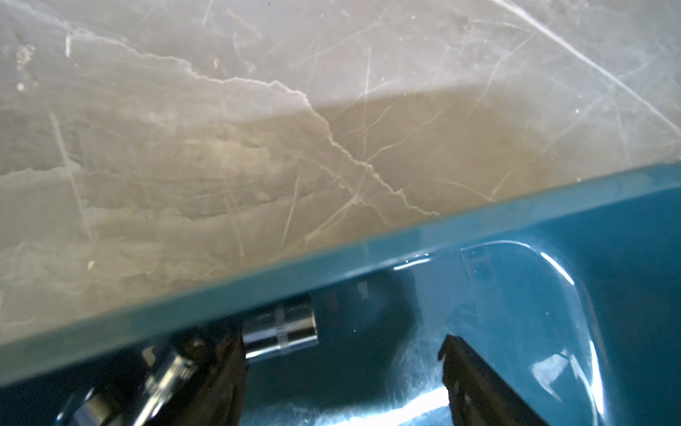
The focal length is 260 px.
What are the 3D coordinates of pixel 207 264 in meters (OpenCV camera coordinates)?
(-0.054, 0.019, 0.106)

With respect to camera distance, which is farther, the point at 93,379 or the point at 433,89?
the point at 433,89

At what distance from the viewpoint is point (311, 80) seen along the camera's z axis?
0.12m

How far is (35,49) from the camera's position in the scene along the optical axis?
0.337 feet

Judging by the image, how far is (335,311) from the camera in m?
0.11

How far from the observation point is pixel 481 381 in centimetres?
7.3

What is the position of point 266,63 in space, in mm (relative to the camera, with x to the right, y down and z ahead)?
(-33, -62, 114)

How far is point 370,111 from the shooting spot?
119 millimetres

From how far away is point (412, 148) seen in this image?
12.0cm

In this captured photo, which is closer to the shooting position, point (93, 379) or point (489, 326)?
point (93, 379)

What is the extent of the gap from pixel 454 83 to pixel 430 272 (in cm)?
8.5

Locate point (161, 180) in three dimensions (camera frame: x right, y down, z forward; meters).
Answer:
(-0.073, -0.012, 0.106)

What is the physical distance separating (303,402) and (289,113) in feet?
0.36

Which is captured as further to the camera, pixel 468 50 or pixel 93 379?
pixel 468 50

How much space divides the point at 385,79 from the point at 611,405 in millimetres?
173

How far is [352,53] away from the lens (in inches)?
4.69

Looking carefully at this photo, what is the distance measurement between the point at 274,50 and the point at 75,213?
0.332ft

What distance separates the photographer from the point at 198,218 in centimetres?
10.7

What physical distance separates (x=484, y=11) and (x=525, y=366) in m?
0.16

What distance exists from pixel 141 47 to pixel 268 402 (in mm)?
145

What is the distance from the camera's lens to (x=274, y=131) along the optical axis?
0.370ft
